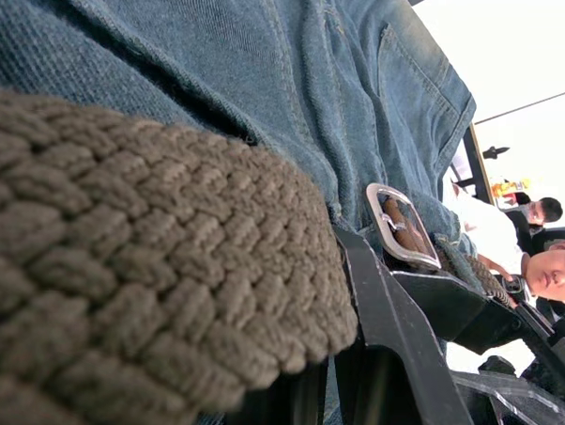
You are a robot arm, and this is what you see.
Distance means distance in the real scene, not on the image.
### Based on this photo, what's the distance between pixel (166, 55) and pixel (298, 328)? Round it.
8 cm

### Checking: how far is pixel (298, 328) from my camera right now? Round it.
6 cm

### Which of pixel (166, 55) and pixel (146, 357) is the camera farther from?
Pixel (166, 55)

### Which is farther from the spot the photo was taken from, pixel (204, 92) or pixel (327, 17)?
Pixel (327, 17)

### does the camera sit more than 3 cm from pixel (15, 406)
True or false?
True

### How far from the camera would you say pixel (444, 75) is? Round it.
40 cm

